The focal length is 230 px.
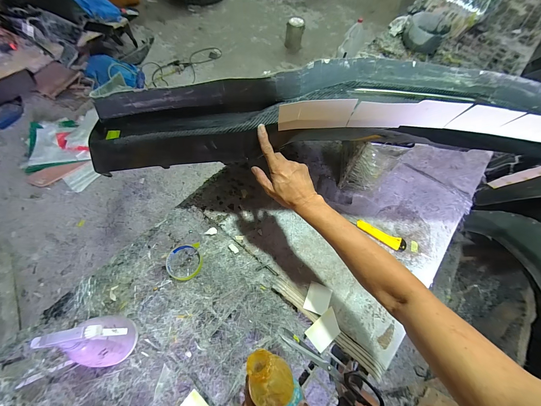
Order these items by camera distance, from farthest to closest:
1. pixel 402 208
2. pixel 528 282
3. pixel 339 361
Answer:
1. pixel 528 282
2. pixel 402 208
3. pixel 339 361

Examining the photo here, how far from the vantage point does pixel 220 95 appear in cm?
43.4

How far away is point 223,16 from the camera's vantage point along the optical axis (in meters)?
2.186

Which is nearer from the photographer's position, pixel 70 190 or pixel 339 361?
pixel 339 361

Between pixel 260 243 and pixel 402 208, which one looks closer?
pixel 260 243

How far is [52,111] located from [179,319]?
189.5cm

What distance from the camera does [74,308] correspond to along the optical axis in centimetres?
48.7

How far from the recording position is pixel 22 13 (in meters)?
1.330

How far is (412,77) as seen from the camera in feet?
1.783

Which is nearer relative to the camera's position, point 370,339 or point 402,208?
point 370,339

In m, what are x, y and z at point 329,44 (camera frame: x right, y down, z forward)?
(0.546, -1.452, 2.122)

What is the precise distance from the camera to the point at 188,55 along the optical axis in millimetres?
1952

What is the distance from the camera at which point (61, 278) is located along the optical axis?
1203mm

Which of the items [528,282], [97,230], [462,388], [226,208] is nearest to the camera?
[462,388]

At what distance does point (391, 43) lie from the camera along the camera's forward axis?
105.9 centimetres

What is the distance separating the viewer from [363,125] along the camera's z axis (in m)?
0.437

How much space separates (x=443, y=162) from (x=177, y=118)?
856 mm

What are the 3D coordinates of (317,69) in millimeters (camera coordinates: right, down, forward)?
(90, -257, 443)

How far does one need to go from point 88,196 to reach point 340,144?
4.804 ft

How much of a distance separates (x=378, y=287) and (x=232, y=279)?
33.7cm

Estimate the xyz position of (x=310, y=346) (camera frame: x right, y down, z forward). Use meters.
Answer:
(0.090, 0.319, 0.514)

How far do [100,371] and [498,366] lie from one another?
616mm

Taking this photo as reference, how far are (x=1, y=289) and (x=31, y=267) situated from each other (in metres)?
0.146
